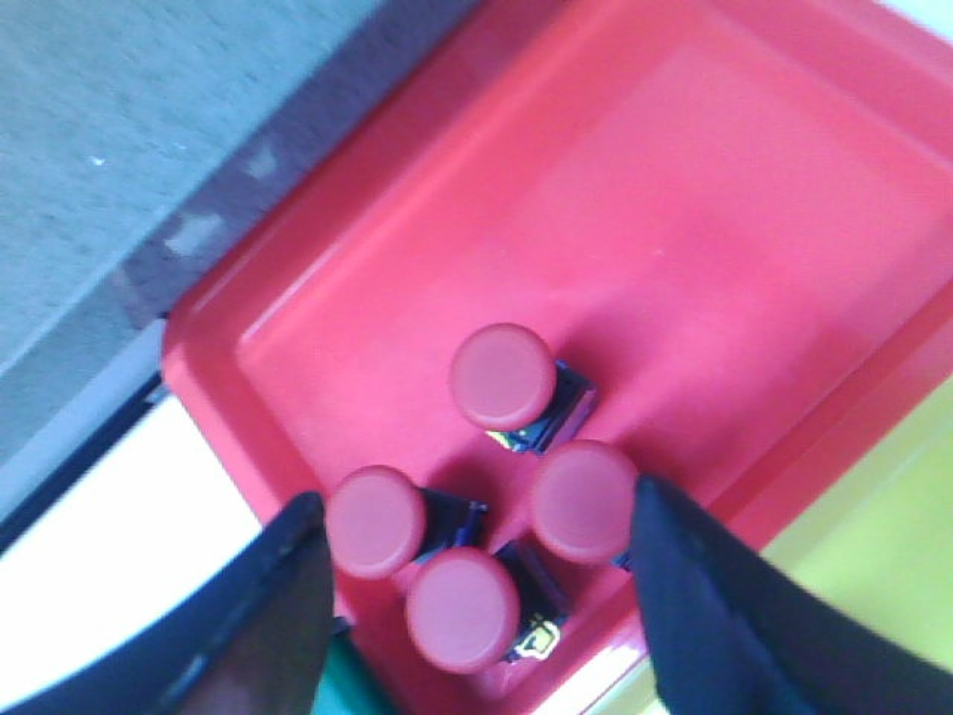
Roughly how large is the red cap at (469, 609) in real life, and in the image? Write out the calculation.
Real size: about 3.7 cm
Opposite edges: (407, 609), (518, 609)
Size in pixels = 518 - 407 = 111 px
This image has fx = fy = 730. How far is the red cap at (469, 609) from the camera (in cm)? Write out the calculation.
Distance = focal length * real size / size in pixels = 730 * 3.7 / 111 = 24.3 cm
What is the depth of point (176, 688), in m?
0.065
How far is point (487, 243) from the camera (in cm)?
35.1
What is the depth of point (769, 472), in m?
0.268
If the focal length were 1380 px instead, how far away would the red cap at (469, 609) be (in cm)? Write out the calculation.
Distance = focal length * real size / size in pixels = 1380 * 3.7 / 111 = 46.0 cm
